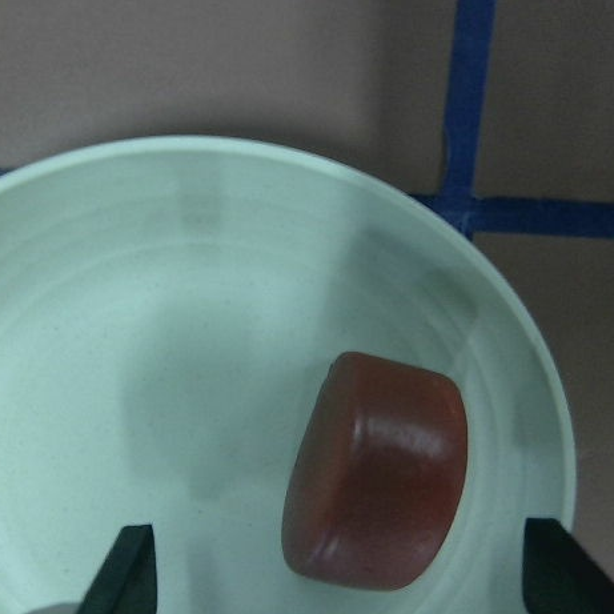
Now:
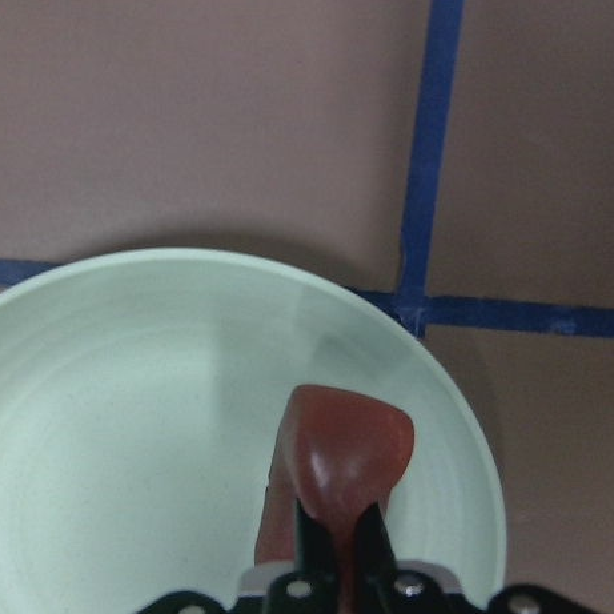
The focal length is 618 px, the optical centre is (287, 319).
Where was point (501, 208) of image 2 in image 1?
[565, 86]
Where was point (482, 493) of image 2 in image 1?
[545, 427]
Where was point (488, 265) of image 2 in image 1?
[548, 158]
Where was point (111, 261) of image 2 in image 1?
[93, 154]
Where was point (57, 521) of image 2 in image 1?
[51, 474]
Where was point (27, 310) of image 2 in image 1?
out of view
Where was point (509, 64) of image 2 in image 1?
out of view
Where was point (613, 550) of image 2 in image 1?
out of view
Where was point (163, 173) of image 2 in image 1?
[153, 52]
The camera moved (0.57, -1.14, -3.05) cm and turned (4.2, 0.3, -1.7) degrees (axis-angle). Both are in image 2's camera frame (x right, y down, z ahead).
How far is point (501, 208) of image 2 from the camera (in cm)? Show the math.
In image 1: (565, 86)
Lens distortion: small
Without the rotation = (565, 86) rotated by (-4.2, -0.3, 1.7) degrees = (561, 145)
Parallax in y = 145 - 208 = -63 px
Pixels from centre = 145 - 319 = -174 px
Depth = (focal length * move down - pixels from centre * move ahead) / parallax = (618 * (-1.14) - (-174) * (-3.05)) / (-63) = (-704.52 - 530.7) / (-63) = -1235.22 / (-63) = 19.6 cm
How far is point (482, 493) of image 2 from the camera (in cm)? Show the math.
In image 1: (545, 427)
Lens distortion: small
Without the rotation = (545, 427) rotated by (-4.2, -0.3, 1.7) degrees = (541, 482)
Parallax in x = 541 - 482 = 59 px
Pixels from centre = 541 - 287 = 254 px
Depth = (focal length * move right - pixels from centre * move ahead) / parallax = (618 * 0.57 - 254 * (-3.05)) / 59 = (352.26 - (-774.7)) / 59 = 1126.96 / 59 = 19.1 cm
